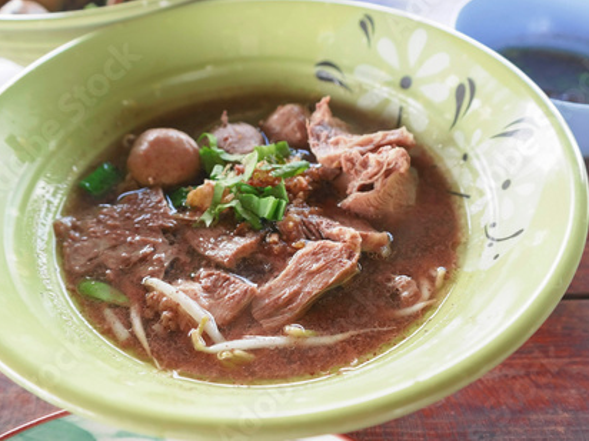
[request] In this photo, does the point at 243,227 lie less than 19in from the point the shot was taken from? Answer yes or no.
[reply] yes
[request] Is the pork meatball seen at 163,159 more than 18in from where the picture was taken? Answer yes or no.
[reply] no
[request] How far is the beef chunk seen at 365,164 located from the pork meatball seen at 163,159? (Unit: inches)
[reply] 2.6
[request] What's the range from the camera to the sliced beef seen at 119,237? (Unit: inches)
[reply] 10.8
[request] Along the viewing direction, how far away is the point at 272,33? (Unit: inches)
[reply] 12.1
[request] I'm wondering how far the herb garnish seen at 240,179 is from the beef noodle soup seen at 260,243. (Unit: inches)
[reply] 0.9
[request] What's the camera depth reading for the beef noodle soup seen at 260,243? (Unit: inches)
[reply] 10.6
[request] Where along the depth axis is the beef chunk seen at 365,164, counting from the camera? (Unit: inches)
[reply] 10.9
